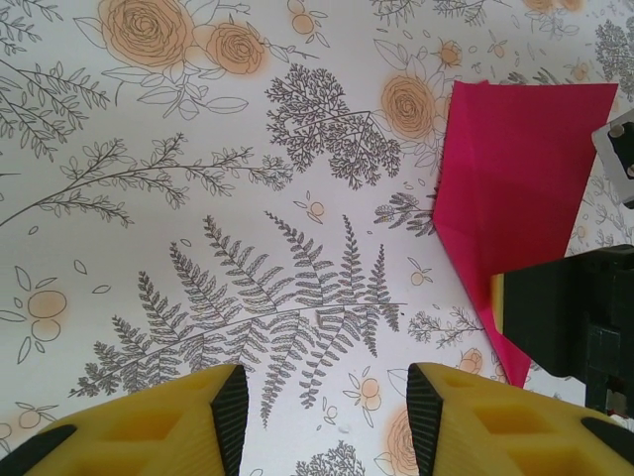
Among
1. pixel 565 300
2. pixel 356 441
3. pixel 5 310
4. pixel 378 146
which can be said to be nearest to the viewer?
pixel 5 310

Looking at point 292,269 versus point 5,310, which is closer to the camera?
point 5,310

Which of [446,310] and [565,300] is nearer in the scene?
[565,300]

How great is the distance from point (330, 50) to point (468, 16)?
11.8cm

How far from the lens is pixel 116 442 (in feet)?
0.19

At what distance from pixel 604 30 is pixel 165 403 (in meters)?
0.43

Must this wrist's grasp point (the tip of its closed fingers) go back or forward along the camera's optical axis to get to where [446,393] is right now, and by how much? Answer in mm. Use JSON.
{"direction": "back", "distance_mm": 21}

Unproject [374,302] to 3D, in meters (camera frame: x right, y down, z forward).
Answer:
(0.030, 0.035, 0.213)

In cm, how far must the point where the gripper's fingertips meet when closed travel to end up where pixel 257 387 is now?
10.1

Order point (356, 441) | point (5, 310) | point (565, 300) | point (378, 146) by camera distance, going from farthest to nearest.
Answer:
point (378, 146), point (356, 441), point (565, 300), point (5, 310)

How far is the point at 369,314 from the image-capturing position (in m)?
0.21

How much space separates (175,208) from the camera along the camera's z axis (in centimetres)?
17.5

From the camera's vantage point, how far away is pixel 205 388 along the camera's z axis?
78mm

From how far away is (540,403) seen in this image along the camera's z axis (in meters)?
0.07

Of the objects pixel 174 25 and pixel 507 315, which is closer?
pixel 174 25

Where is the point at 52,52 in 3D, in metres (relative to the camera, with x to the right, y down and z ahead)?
(-0.113, -0.078, 0.161)

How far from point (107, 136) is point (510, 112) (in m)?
0.24

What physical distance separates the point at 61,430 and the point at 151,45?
17.1cm

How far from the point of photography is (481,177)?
25.1cm

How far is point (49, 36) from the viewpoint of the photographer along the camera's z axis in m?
0.16

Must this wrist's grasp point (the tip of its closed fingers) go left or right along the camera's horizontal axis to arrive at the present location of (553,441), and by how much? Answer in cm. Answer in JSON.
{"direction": "right", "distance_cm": 3.3}

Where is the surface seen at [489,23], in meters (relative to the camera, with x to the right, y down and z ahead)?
(0.121, -0.154, 0.273)

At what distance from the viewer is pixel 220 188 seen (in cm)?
18.4

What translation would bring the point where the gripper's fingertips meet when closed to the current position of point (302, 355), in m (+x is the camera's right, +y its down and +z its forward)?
(-0.011, 0.024, 0.100)

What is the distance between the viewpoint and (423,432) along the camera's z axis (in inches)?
3.24

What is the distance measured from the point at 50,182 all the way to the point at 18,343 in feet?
0.21

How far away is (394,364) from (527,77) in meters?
0.23
